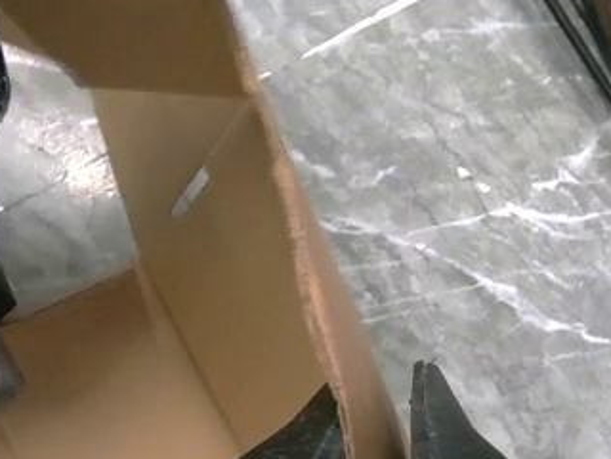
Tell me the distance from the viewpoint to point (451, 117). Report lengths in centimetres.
Depth: 29.7 cm.
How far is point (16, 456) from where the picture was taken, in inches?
9.2 in.
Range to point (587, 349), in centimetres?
About 28.6 cm from the camera.
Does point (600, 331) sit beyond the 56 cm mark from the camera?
no
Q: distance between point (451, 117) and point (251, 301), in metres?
It comes to 0.122 m.
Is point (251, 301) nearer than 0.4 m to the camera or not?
yes
